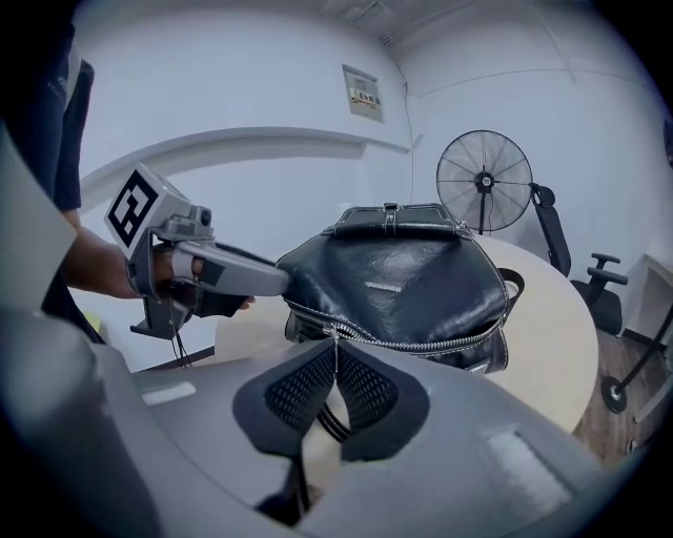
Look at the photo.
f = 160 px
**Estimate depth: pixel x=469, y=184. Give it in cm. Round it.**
90 cm

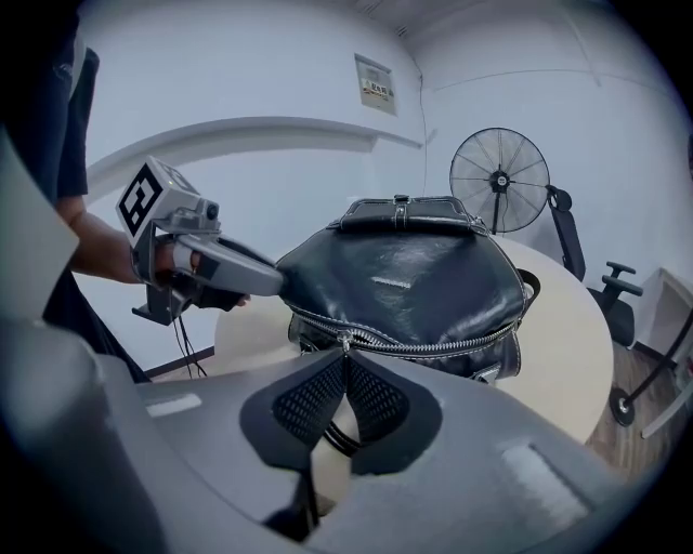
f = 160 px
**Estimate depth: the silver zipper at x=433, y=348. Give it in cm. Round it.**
10 cm

